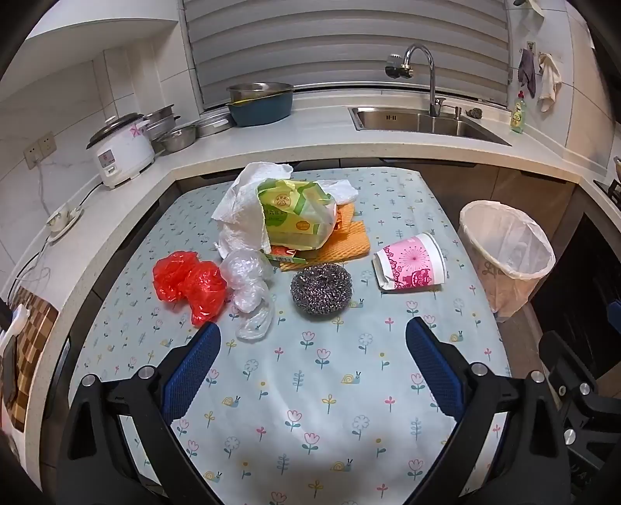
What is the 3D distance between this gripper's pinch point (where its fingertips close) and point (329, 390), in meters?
0.146

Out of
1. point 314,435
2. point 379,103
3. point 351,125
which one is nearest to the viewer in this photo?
point 314,435

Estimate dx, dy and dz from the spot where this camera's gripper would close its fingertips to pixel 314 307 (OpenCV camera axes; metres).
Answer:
(0.004, 0.028, 0.137)

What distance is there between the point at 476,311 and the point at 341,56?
1132 mm

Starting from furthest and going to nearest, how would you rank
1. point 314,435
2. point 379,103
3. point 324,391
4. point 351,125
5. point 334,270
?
point 379,103 > point 351,125 > point 334,270 > point 324,391 > point 314,435

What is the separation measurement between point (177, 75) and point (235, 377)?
1.349 meters

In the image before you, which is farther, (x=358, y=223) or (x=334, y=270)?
(x=358, y=223)

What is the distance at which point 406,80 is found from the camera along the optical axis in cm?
86.8

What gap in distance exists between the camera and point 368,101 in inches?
36.48

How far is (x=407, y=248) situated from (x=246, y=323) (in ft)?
0.780

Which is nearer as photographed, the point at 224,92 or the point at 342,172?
the point at 342,172

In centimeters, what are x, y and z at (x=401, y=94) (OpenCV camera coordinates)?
(42.4, -74.5, 89.1)

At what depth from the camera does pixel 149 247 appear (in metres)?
0.465

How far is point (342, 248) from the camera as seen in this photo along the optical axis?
0.353 metres

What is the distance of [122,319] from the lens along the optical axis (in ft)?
1.044

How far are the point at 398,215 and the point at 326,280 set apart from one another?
226mm

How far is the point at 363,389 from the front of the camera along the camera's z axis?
0.716 ft

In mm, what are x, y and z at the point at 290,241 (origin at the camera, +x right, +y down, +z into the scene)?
(-29, -15, 335)

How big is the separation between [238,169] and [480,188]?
2.419ft

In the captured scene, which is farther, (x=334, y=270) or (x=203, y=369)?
(x=334, y=270)

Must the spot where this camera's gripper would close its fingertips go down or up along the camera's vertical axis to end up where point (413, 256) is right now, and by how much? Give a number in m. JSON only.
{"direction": "up", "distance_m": 0.030}

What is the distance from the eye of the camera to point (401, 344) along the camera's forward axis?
248 millimetres

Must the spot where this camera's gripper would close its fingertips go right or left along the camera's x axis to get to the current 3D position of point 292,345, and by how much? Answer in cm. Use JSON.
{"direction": "left", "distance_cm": 2.2}

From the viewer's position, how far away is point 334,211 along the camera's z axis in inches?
12.91

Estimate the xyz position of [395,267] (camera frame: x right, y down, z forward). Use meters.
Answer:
(0.109, 0.020, 0.295)

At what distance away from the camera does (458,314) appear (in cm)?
25.9

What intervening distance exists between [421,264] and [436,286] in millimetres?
46
